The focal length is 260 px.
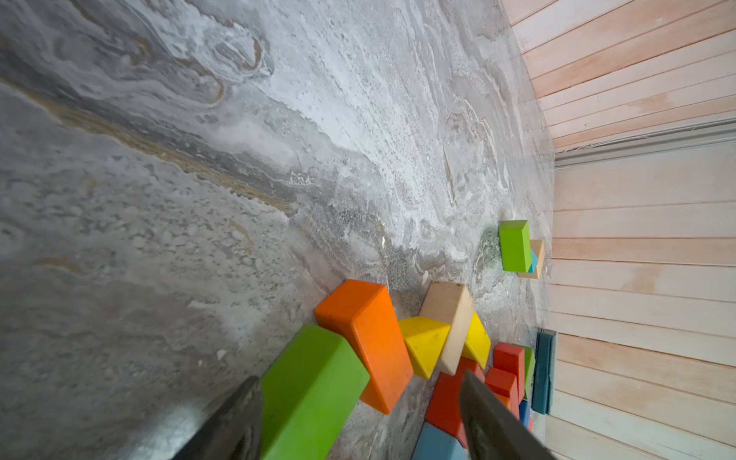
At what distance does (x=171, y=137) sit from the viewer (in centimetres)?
9.0

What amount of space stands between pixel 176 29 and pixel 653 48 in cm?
64.5

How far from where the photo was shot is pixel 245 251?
0.109 metres

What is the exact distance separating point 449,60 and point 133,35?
0.789ft

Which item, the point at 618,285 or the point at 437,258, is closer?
the point at 437,258

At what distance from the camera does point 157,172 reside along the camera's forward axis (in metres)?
0.087

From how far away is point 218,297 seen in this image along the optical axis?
100 millimetres

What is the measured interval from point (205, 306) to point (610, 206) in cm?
88.8

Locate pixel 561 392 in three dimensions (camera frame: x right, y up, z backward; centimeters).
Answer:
(50.2, -39.7, -68.3)

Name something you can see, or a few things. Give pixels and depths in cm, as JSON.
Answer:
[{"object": "green block", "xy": [313, 393], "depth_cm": 9.9}]

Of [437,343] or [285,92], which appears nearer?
[285,92]

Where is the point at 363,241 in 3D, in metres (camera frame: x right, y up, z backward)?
(-0.003, -0.007, -0.162)

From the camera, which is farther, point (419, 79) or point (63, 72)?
point (419, 79)

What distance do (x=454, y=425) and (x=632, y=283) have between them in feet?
2.310

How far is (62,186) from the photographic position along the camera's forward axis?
7.1 cm

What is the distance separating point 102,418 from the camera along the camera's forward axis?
0.076 meters

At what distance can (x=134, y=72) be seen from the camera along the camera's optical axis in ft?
0.274

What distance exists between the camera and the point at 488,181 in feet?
1.057
